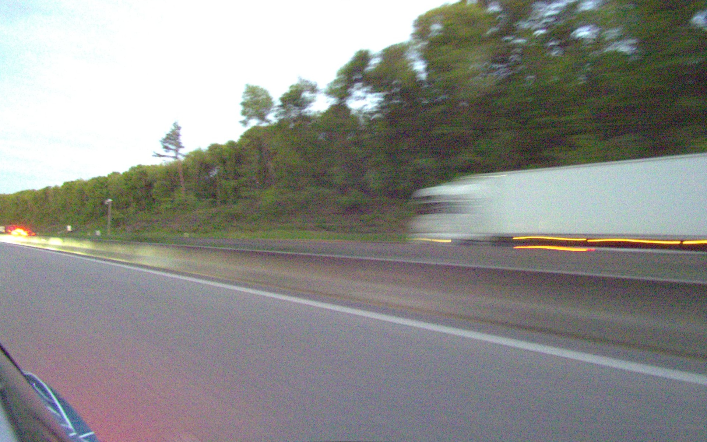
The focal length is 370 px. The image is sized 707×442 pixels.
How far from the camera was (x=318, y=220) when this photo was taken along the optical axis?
43812mm

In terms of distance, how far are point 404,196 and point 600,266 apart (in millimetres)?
34264

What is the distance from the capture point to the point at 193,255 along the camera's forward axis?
1185 cm

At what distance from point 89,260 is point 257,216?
3822 centimetres

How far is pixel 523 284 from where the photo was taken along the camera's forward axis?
527cm

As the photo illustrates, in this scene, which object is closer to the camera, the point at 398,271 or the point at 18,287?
the point at 398,271

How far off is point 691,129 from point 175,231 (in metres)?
71.9

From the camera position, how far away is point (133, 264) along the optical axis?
48.3 ft

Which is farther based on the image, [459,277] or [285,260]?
[285,260]

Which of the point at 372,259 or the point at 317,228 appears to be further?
the point at 317,228

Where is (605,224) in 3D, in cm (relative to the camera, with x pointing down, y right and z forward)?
(19, 979, 1399)

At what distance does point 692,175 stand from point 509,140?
24.3m

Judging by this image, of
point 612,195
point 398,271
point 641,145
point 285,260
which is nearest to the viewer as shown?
point 398,271

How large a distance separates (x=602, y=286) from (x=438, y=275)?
226 centimetres

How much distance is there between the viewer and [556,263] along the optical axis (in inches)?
271

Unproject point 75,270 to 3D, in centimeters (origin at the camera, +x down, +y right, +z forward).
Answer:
(176, -977, 1317)

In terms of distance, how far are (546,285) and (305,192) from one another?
44.5 meters

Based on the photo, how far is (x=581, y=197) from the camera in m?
14.5

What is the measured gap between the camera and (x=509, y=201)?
53.7 feet

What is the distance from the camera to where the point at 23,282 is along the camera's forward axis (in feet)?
33.3

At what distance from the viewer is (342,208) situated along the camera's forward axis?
44182 millimetres

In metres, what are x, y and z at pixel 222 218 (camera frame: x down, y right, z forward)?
(-0.27, -21.88, 63.93)

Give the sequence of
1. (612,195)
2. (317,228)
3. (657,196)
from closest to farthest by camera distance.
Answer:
(657,196) → (612,195) → (317,228)
